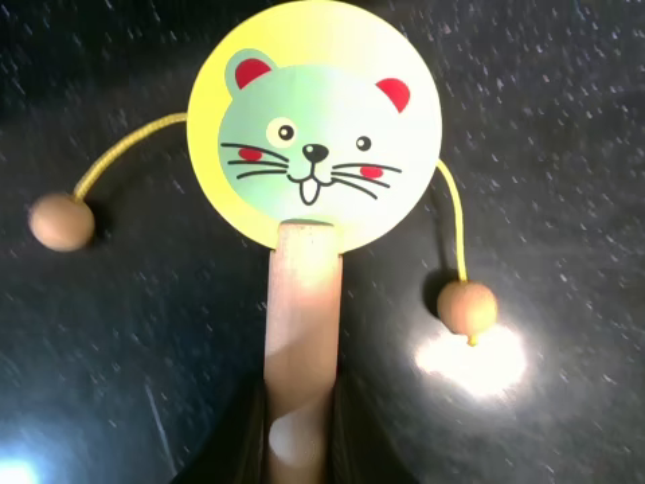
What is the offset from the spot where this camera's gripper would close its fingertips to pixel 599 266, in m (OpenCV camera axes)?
(0.066, -0.026, 0.000)

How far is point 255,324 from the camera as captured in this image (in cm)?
9.5

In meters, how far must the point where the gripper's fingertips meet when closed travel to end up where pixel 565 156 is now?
0.08

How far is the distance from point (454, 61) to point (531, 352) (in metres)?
0.07

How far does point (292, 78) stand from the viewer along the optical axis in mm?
83

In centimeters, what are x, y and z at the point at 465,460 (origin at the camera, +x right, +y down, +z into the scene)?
(3.1, 4.8, 9.7)

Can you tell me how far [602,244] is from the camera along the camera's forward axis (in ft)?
0.33

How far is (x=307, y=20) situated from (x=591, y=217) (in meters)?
0.07

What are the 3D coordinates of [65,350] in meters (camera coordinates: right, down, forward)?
(-0.057, 0.024, 0.093)

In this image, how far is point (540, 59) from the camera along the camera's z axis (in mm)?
99

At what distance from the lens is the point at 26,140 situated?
0.09 m

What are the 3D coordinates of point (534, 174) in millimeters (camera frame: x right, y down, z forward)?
(46, -15, 99)

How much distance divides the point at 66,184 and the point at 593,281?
117 mm

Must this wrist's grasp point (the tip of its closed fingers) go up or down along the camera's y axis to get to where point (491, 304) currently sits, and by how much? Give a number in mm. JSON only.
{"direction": "up", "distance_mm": 19}

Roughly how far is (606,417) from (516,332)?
2.7 centimetres

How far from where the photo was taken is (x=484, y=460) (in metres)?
0.10

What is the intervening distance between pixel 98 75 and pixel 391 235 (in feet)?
0.24

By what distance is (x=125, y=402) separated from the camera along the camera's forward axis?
94mm

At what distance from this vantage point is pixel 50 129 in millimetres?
93

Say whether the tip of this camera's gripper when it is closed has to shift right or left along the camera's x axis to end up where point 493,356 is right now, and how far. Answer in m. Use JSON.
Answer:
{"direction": "right", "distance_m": 0.042}

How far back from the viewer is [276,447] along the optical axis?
0.08 metres

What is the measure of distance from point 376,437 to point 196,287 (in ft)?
0.16
